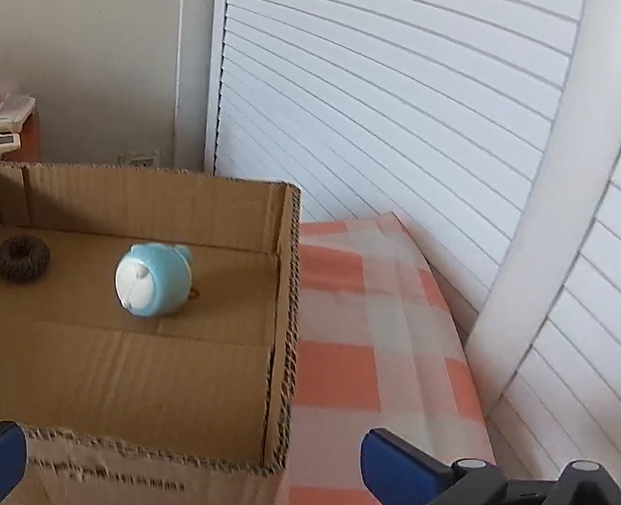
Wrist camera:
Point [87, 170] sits 37.0cm from the camera.
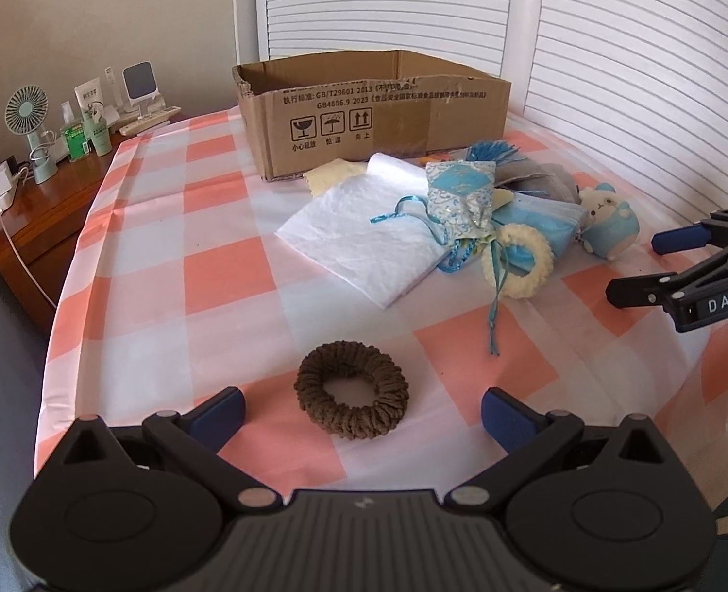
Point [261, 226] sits 24.6cm from the camera.
